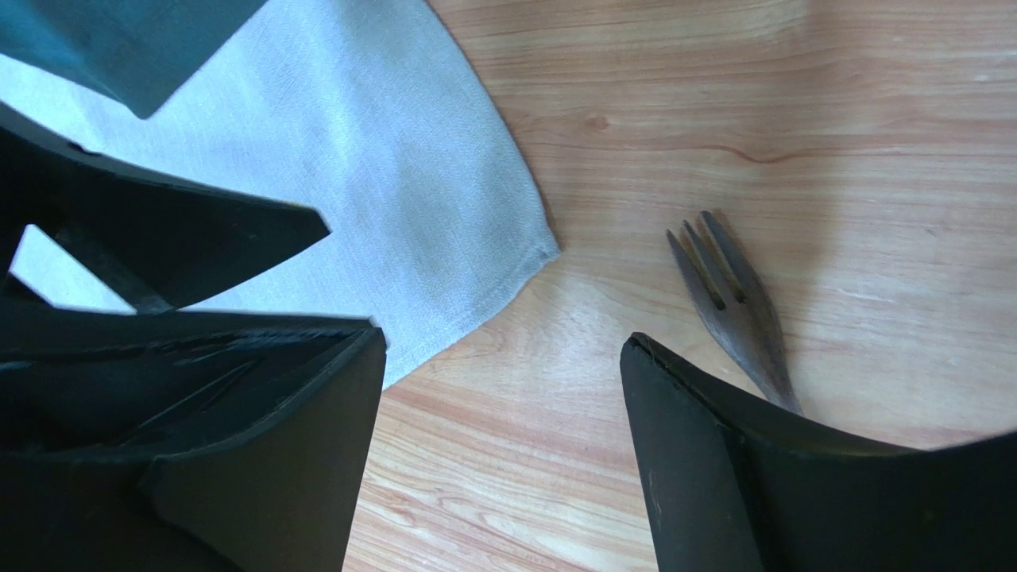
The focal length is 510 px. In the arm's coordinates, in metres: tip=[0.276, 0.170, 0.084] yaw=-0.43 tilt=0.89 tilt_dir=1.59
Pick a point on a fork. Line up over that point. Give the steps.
Fork: at (732, 303)
Spot straight below the gripper: (584, 308)
Offset right in the picture ~ 0.057 m
Offset up in the picture ~ 0.006 m
Picture right, in the arm's axes = (cos(yaw), sin(yaw)) = (cos(-0.43), sin(-0.43)) = (0.909, -0.417)
Picture up, in the arm's axes = (-sin(yaw), cos(yaw)) = (0.417, 0.909)
Move = offset right * picture right + offset up * picture up = 0.057 * (0.909, -0.417) + 0.006 * (0.417, 0.909) = (0.054, -0.018) m
Goal = tip + move = (0.276, 0.170) + (0.054, -0.018) = (0.330, 0.152) m
Distance to move = sqrt(0.054**2 + (-0.018)**2) = 0.057 m
Lined up before the move (within 0.02 m)? 0.057 >= 0.02, so no
